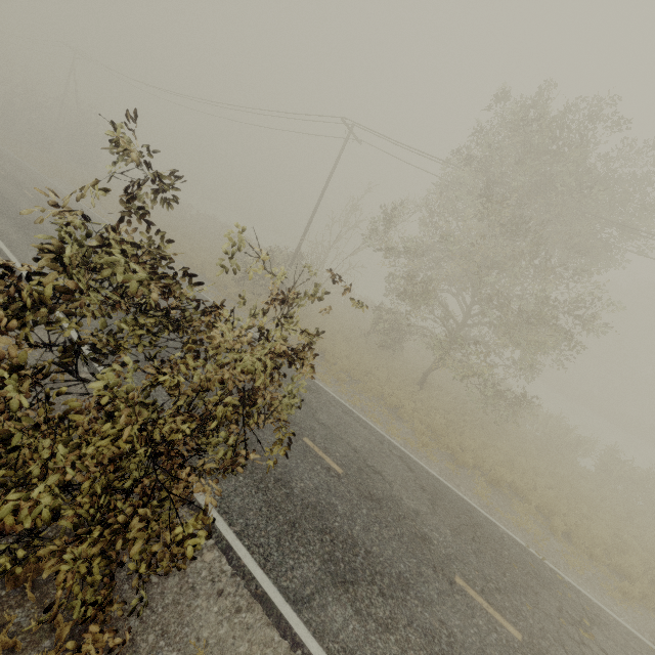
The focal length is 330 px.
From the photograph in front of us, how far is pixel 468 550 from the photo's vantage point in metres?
8.56

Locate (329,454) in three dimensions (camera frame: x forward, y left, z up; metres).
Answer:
(9.69, -0.05, -3.77)

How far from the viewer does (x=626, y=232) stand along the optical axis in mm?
13320

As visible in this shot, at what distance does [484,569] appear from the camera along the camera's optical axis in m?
8.19

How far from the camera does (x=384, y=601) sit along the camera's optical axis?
6.39m

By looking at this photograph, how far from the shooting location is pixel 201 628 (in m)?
5.04

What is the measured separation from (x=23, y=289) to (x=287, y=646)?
630cm

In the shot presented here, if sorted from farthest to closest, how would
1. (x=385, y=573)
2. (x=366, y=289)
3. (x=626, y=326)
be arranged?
1. (x=366, y=289)
2. (x=626, y=326)
3. (x=385, y=573)

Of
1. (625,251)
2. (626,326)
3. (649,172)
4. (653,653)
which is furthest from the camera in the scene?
(626,326)

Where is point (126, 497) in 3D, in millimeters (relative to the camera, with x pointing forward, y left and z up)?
(4449, 2732, -2315)

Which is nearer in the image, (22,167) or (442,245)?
(442,245)

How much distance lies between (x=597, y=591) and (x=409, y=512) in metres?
6.38

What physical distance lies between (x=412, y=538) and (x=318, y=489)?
2.59 meters

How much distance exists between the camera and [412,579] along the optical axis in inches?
278

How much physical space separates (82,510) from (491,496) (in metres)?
12.6

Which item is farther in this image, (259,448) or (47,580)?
(259,448)

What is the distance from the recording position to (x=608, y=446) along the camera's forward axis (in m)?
20.9

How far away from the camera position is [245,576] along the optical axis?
5.89 m

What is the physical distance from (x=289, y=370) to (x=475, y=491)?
8.16m

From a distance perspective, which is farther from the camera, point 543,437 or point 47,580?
point 543,437

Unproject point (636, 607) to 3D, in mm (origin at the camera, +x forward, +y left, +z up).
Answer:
(9734, -9172, -8320)
